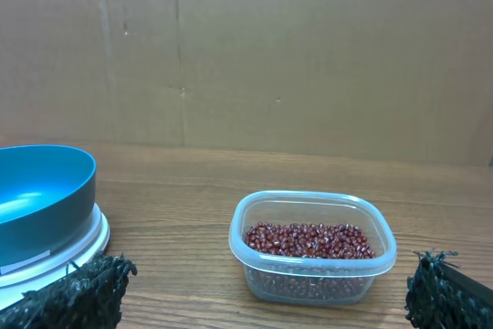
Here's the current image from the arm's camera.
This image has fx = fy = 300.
As pictured, are the gripper fingers to the left or the right of the white scale at (x=34, y=273)?
Answer:
right
To head to the white scale at (x=34, y=273), should the bowl at (x=38, y=176) move down or up in the image?
Answer:
down
Does the gripper have to shift right to be in line with the bowl at (x=38, y=176), which stays put? Reply YES or NO.
Answer:
NO
